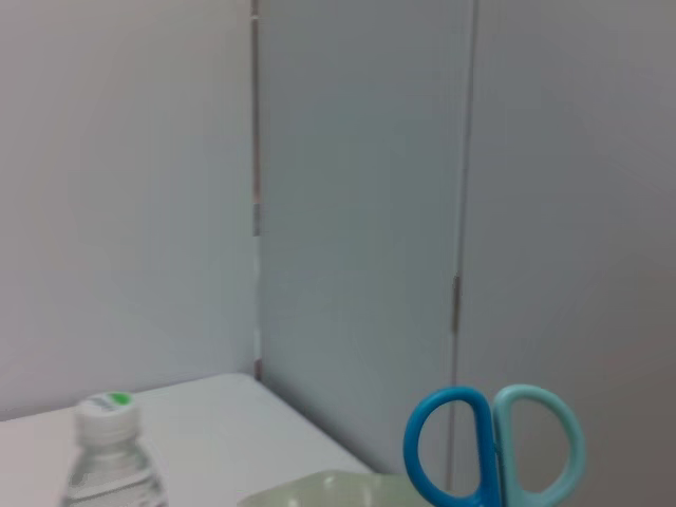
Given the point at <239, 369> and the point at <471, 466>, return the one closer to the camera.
The point at <471, 466>.

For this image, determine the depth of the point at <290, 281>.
76.5cm.

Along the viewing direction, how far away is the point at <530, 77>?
41.2cm.

